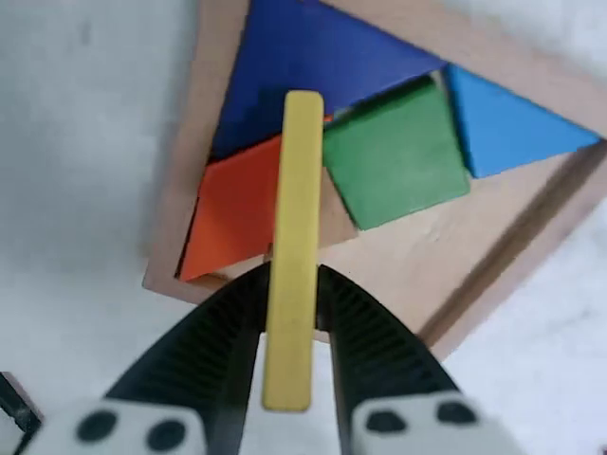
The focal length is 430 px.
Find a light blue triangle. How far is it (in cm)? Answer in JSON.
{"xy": [503, 123], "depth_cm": 11.4}
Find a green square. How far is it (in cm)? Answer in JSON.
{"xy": [394, 161], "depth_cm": 11.8}
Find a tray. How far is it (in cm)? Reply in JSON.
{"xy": [446, 256], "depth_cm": 14.8}
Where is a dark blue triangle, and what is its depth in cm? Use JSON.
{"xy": [313, 66], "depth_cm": 10.6}
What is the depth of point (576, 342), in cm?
17.4
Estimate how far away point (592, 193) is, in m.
0.126
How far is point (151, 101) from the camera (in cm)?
11.8
